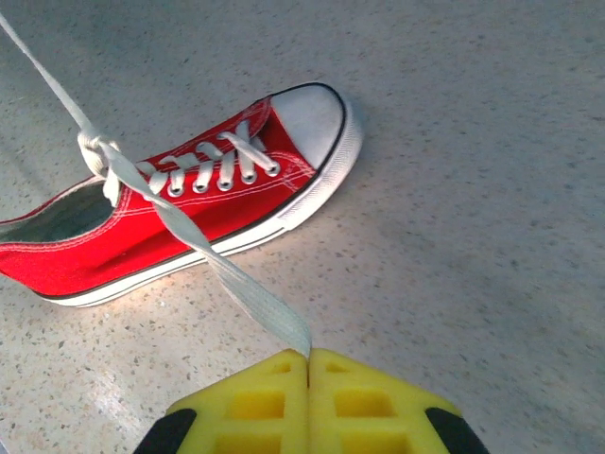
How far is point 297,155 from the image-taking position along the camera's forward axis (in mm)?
234

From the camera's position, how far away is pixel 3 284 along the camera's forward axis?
0.911 ft

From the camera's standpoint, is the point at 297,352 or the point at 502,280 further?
the point at 502,280

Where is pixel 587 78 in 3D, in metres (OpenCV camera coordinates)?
(0.212, -0.114, 0.273)

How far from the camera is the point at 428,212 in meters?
0.252

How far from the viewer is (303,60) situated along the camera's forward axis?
318 mm

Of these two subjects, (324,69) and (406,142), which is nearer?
(406,142)

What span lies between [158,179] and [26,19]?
33.7 centimetres

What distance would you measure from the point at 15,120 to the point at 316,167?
301 millimetres

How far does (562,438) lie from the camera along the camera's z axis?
0.196m

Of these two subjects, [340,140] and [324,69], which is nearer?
[340,140]

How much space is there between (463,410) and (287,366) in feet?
0.567

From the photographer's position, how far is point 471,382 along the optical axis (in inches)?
8.32

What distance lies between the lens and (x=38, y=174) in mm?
312

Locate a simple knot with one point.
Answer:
[95, 146]

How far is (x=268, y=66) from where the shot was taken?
0.321 metres

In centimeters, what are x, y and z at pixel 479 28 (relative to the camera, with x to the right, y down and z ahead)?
(14.6, -16.8, 30.4)

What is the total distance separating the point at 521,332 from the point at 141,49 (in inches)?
15.43
